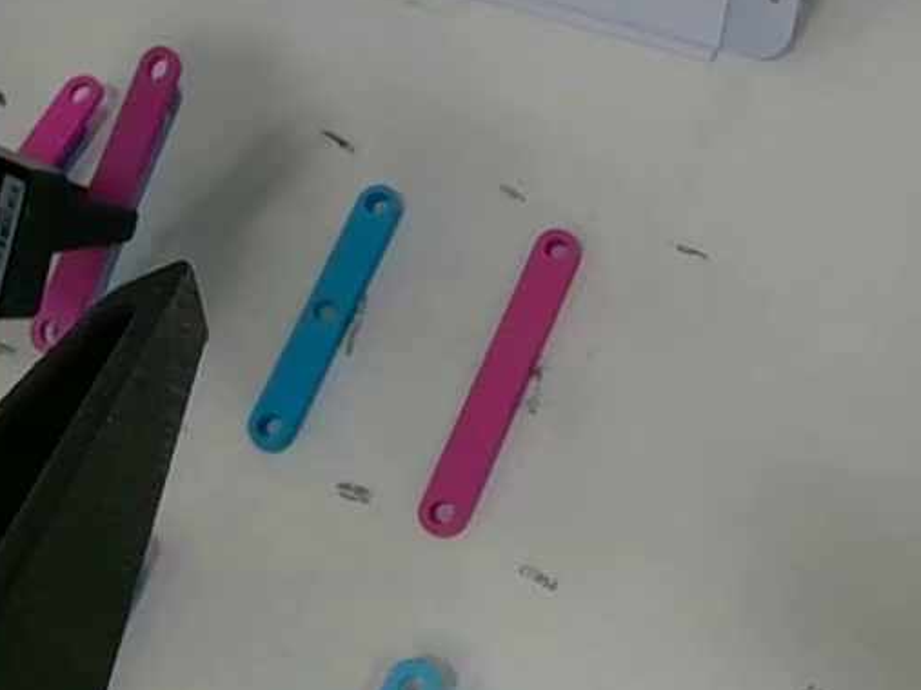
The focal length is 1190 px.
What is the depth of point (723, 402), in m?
0.436
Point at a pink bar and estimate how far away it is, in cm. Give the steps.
Location: (480, 429)
Endpoints: (435, 535), (565, 231)
Span in pixels = √((565 - 435)² + (535 - 231)²) = 331 px
Actual span ≈ 13.0 cm
Distance from the camera = focal length · actual span / span in pixels = 1190 · 13.0 / 331 = 46.7 cm
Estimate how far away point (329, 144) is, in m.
0.508
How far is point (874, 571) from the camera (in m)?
0.404
